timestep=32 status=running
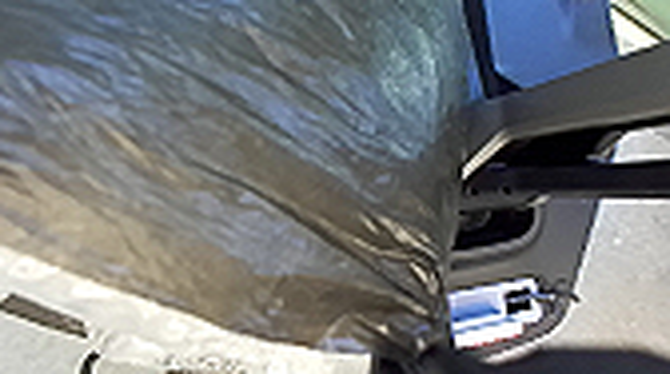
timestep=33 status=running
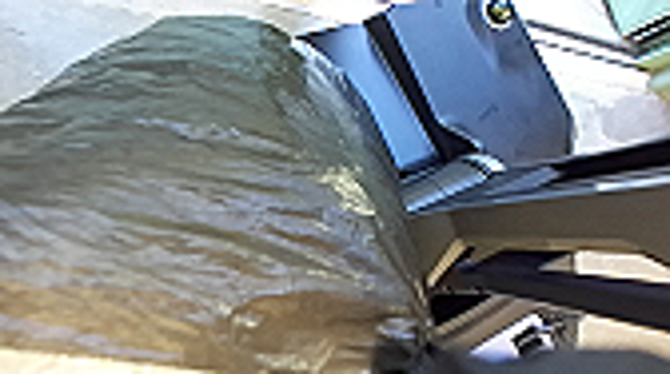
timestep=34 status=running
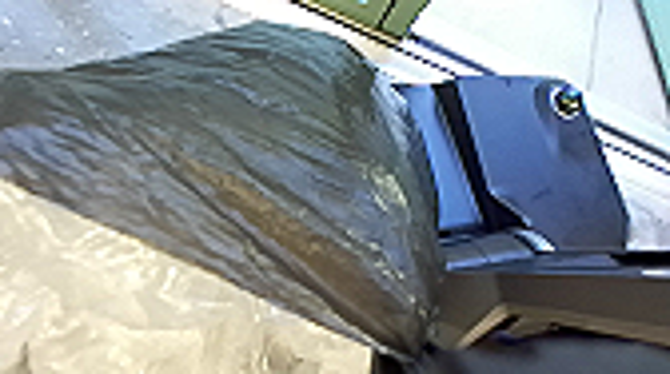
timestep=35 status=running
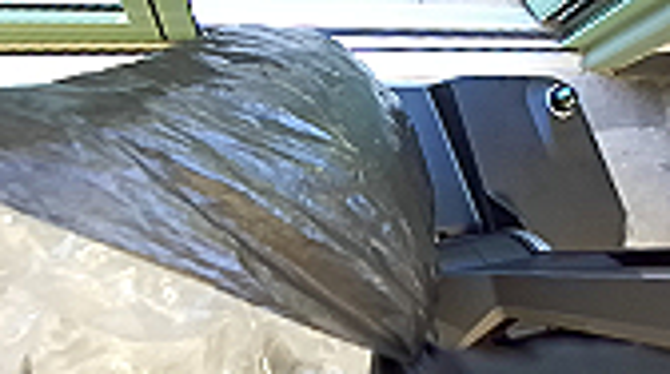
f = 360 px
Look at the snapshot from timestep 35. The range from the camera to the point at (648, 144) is 102.8 centimeters.
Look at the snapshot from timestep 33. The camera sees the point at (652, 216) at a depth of 14.5 centimeters.
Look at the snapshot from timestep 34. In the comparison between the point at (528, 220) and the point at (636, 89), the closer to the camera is the point at (528, 220).
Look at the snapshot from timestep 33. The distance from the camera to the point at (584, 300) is 20.0 centimeters.
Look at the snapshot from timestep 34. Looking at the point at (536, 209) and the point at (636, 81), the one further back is the point at (636, 81).
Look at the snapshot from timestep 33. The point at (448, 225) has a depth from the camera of 27.2 centimeters.
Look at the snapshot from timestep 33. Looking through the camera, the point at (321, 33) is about 56.5 centimeters away.
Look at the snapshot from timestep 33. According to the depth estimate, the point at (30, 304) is 10.4 centimeters from the camera.
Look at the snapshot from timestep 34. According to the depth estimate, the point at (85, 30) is 73.1 centimeters from the camera.
